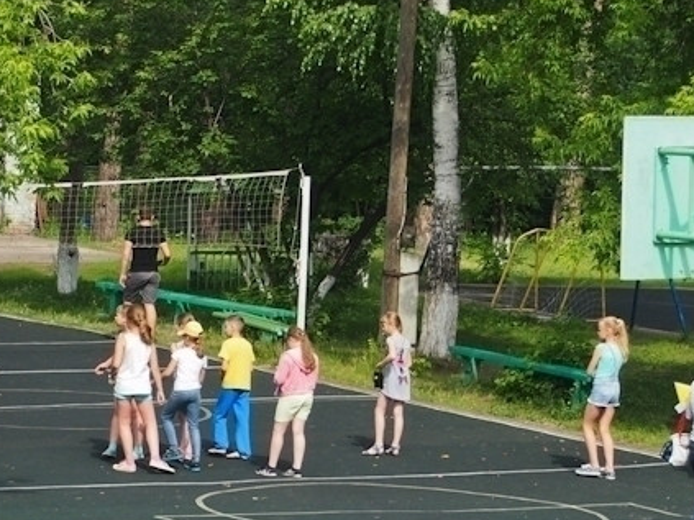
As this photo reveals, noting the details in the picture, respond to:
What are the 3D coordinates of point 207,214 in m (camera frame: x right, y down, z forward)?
(-2.36, -0.78, 34.97)

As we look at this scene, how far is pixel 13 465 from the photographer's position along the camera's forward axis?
20356mm

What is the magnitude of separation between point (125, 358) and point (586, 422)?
4.67 m

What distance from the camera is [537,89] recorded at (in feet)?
85.1

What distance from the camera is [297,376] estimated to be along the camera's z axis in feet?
66.3

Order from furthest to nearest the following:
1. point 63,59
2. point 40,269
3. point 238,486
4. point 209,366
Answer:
point 40,269
point 209,366
point 238,486
point 63,59

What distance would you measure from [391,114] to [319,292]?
127 inches

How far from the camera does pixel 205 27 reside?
37.1 metres

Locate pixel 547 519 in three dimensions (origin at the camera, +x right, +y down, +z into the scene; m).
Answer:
(1.77, 2.30, 18.22)

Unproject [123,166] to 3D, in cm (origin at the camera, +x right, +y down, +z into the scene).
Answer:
(-426, -178, 3953)

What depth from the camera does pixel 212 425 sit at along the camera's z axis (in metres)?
22.5

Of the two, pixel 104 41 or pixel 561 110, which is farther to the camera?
pixel 104 41

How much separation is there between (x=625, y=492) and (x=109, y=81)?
1976 centimetres

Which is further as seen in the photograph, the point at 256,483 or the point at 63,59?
the point at 256,483

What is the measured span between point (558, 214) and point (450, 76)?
13.7 metres

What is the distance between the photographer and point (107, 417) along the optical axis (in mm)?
24012

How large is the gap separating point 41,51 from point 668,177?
4749mm

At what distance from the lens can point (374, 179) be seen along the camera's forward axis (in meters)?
35.4

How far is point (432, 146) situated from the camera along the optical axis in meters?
33.2

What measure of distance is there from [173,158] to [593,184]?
7870 millimetres

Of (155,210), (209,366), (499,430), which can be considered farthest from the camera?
(155,210)

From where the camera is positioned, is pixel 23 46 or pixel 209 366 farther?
pixel 209 366

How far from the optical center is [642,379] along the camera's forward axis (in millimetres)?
30488
